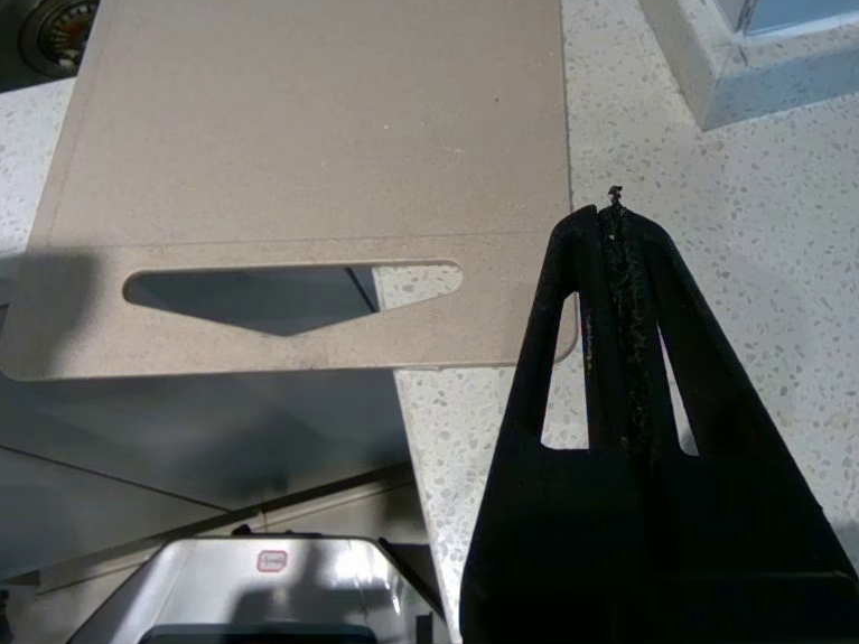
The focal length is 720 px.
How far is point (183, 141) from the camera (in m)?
0.369
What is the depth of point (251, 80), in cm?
38.4
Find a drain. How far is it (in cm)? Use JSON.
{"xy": [61, 17], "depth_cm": 66.9}
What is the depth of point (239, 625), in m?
0.840
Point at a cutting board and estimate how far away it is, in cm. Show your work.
Position in the image: (315, 123)
Endpoints: (66, 115), (565, 115)
Size in pixels = 565 - 66 = 499 px
Real size ~ 26.3 cm
Distance from the camera = focal length * real size / size in pixels = 720 * 26.3 / 499 = 37.9 cm
